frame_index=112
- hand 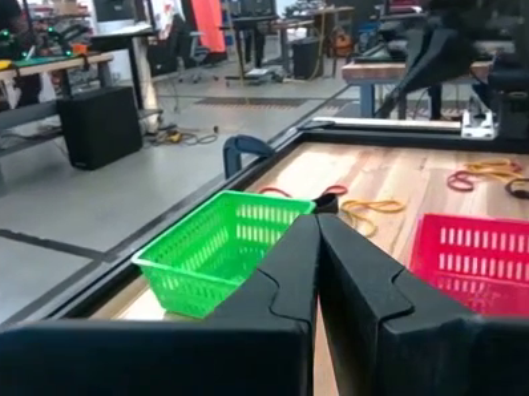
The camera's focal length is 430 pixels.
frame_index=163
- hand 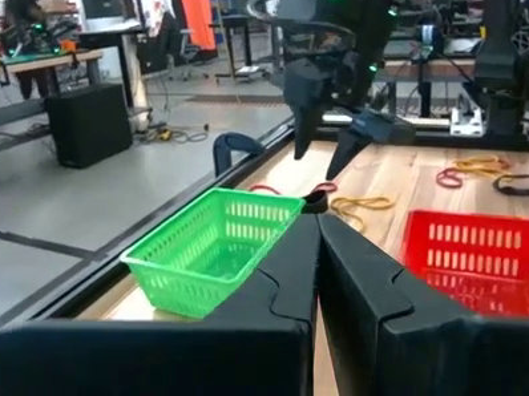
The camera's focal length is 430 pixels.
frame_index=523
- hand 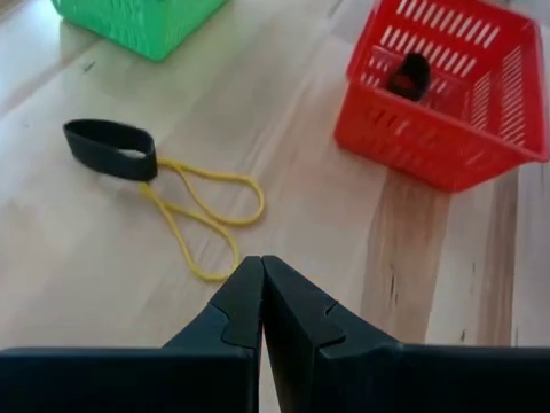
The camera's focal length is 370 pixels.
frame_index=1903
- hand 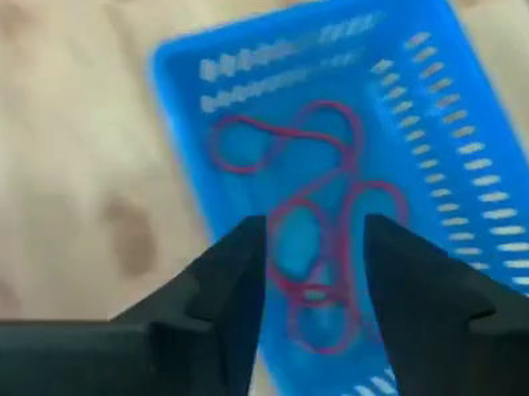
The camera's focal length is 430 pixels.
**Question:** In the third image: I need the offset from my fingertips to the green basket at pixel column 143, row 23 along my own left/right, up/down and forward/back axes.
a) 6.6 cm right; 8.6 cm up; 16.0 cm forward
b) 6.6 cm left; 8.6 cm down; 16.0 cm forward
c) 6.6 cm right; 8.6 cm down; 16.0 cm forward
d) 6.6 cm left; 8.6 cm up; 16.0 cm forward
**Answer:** d

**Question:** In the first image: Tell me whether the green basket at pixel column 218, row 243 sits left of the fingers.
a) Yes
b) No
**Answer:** a

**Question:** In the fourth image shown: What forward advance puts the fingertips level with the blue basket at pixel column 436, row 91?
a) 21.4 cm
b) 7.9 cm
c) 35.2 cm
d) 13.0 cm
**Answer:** b

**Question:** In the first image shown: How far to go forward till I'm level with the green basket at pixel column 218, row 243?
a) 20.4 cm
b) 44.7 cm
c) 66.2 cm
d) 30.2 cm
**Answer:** d

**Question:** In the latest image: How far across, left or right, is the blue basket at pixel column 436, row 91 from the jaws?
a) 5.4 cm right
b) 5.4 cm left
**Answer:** a

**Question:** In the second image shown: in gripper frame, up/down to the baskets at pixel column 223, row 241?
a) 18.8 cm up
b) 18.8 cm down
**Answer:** b

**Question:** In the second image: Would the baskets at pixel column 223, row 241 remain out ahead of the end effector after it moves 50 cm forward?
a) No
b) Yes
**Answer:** a

